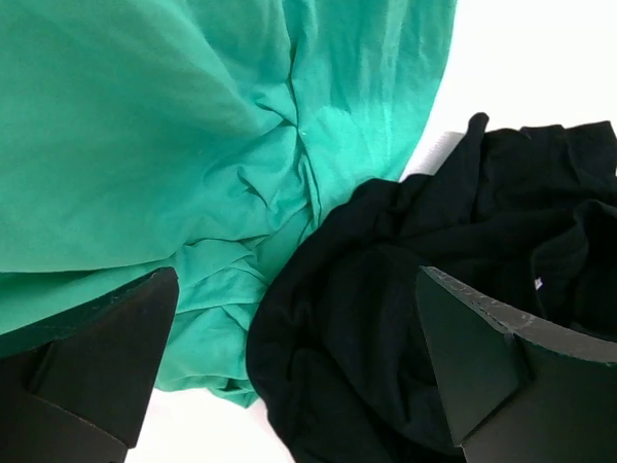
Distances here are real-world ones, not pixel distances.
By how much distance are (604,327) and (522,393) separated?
0.781 ft

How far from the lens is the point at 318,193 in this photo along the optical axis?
13.02 inches

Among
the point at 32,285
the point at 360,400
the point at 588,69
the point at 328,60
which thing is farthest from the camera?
the point at 588,69

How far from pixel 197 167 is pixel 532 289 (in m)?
0.237

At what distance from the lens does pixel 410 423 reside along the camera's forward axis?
0.716 ft

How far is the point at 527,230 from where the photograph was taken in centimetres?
31.9

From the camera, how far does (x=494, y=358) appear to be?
88 mm

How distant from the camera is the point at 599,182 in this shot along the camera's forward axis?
0.330m

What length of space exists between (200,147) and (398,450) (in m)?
0.220

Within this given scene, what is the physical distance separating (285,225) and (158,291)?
7.86 inches

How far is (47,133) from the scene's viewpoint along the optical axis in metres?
0.161

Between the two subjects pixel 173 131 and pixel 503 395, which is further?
pixel 173 131

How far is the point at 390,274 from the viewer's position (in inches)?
10.18

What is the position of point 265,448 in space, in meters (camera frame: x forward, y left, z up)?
(0.302, 0.032, -0.163)

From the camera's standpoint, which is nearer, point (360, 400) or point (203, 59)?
point (203, 59)

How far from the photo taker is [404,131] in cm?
34.6

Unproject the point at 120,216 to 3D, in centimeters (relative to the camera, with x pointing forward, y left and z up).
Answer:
(21.7, 10.2, 0.8)

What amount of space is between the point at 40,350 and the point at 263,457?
0.268 m

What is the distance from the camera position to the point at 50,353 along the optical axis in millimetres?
80

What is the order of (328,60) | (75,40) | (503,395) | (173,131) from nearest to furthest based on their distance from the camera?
(503,395) → (75,40) → (173,131) → (328,60)

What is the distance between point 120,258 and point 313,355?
0.440 feet

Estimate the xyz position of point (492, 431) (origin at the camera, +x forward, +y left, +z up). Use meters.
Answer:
(0.089, -0.041, -0.045)

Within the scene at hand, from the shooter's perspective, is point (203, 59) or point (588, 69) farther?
point (588, 69)
